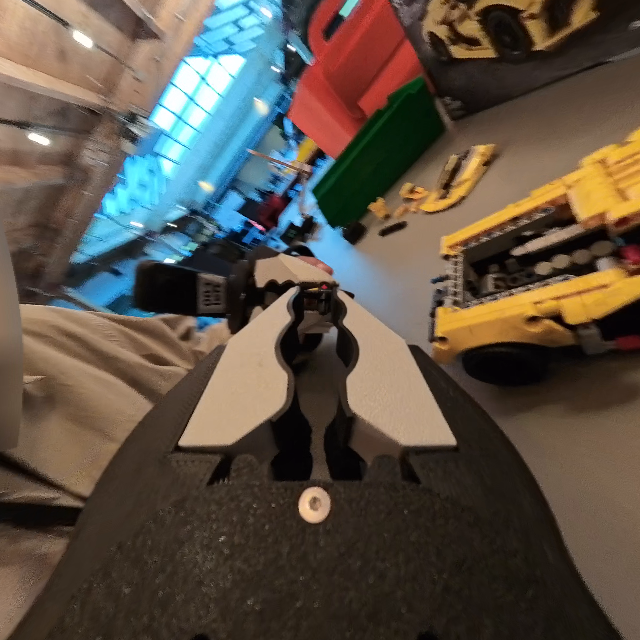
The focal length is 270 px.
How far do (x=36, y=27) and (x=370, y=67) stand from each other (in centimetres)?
429.5

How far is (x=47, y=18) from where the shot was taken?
2.725 meters

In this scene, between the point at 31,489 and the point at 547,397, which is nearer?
the point at 547,397

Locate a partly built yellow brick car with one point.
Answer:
[536, 284]

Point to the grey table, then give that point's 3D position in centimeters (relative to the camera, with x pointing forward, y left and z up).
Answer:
[583, 473], at (12.8, -12.6, -7.3)

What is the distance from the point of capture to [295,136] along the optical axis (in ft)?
11.844

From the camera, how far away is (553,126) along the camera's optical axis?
28.9cm

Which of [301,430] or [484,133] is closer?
[301,430]

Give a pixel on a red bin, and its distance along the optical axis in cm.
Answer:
[349,69], 61.6 cm

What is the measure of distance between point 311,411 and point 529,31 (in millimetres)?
508

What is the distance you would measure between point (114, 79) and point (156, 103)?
0.529 metres

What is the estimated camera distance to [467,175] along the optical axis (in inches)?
13.38

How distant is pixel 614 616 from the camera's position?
0.333 feet

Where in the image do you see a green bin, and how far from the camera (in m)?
(381, 152), 0.519 m

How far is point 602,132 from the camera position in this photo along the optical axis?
23.5 centimetres

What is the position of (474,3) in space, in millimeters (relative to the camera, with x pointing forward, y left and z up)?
(331, -191, 391)

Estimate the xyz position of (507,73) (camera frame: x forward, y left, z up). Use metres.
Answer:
(0.365, -0.255, 0.334)

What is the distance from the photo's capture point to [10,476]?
241 mm

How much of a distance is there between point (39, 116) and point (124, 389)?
510.5 cm

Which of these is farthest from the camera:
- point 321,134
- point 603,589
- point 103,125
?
point 103,125

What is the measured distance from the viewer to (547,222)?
0.571 ft
